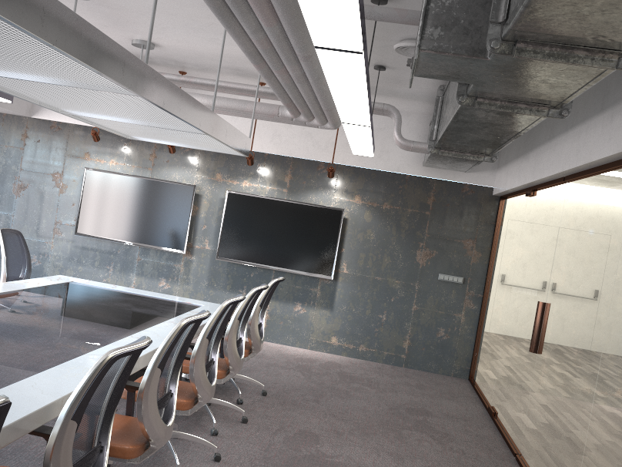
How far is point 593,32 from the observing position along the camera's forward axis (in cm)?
287

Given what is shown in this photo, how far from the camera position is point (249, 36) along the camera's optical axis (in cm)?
445

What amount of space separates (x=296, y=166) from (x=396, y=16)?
15.8ft

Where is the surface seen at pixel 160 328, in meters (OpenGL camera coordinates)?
(-1.12, -0.71, -5.06)

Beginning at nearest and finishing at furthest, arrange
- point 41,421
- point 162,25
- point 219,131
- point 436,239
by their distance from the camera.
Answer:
point 41,421 < point 219,131 < point 162,25 < point 436,239

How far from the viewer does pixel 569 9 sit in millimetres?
2643

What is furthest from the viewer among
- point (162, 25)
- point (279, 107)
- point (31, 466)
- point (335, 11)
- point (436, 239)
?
point (436, 239)

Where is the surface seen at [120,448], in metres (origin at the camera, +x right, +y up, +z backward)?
(-0.95, -1.07, -3.36)

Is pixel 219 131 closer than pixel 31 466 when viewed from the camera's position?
No

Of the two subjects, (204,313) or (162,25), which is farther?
(162,25)

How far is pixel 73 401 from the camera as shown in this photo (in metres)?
2.40

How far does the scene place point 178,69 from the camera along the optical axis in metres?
8.66

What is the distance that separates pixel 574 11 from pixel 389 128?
6.49m

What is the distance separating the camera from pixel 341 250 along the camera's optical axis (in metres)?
9.19

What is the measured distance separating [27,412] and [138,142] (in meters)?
7.09

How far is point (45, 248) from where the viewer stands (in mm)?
9617

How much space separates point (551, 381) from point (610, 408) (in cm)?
129

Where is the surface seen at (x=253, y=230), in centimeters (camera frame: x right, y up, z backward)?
(-77, 5, -919)

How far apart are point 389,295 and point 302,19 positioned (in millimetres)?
5672

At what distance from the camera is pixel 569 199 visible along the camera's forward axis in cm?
568

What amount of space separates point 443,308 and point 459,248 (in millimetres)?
819

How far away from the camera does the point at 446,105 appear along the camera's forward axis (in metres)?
6.30

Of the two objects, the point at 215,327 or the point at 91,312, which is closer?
the point at 215,327
